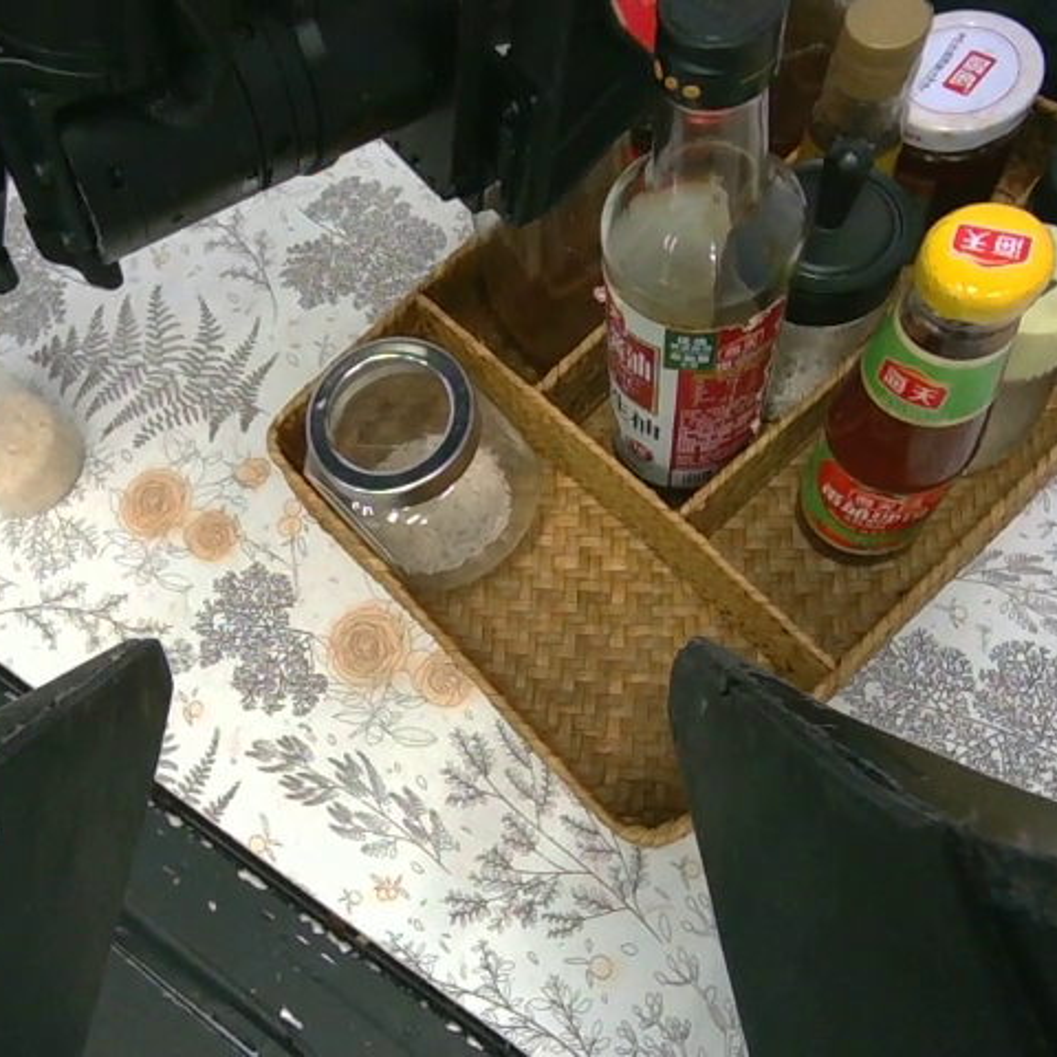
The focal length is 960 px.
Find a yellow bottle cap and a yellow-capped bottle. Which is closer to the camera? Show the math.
Yellow bottle cap: at (989, 254), depth ~ 25.2 cm
Yellow-capped bottle: at (912, 406), depth ~ 30.0 cm
Depths: 25.2 < 30.0
Closer to the camera: yellow bottle cap
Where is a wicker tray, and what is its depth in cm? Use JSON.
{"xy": [569, 628], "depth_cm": 43.7}
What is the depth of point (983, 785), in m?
0.088
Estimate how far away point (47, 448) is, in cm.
50.0
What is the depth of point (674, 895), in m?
0.391
